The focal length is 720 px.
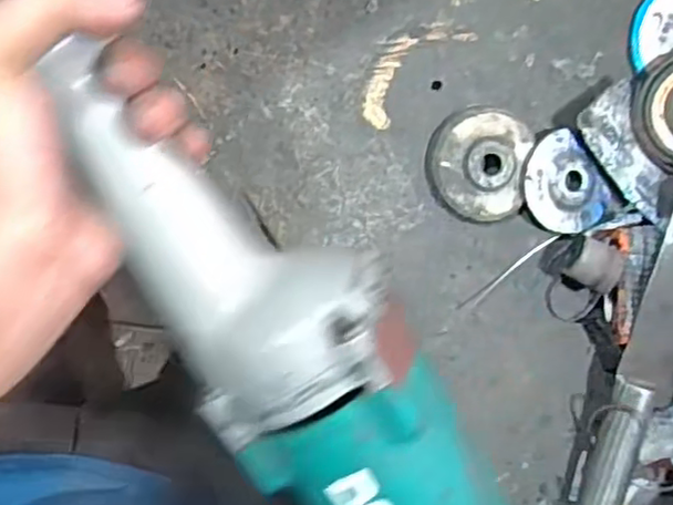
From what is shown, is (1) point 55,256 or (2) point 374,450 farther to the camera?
(2) point 374,450

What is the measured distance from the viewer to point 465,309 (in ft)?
1.760

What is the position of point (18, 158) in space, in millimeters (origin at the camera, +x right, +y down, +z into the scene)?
(-102, -30, 232)

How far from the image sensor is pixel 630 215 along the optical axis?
0.522 meters

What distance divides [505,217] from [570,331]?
0.334 feet

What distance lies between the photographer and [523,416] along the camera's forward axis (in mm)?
551

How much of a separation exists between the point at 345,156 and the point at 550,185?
5.87 inches

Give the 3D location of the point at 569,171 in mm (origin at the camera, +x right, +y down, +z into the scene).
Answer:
(170, -59, 520)

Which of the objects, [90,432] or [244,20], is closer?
[244,20]

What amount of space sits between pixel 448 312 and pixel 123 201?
12.52 inches

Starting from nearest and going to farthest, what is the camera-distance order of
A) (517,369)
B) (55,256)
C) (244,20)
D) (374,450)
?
(55,256) < (374,450) < (244,20) < (517,369)

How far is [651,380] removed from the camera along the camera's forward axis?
538 millimetres

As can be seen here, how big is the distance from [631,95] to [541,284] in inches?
6.00

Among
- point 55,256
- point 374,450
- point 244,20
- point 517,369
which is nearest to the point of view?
point 55,256

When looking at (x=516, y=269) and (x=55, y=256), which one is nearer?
(x=55, y=256)

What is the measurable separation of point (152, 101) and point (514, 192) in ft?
1.038

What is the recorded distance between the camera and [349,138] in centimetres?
51.1

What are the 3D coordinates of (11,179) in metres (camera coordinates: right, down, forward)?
(-0.104, -0.023, 0.232)

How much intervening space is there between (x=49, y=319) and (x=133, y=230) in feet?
0.145

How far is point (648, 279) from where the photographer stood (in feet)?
1.719

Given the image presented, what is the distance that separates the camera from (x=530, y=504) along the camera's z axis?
563 mm

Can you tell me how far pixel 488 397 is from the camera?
546 millimetres

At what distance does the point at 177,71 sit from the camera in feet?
1.614
